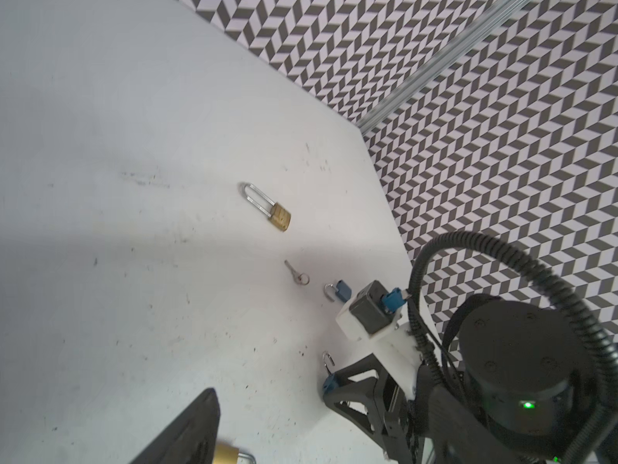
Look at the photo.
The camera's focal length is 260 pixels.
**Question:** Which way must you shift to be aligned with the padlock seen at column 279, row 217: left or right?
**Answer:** Should be left.

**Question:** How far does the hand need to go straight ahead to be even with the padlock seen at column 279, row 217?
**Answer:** About 26.1 cm, forward only.

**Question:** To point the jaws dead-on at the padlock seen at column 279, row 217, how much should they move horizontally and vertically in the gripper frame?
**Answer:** Move the gripper 4.8 cm left and 2.4 cm down.

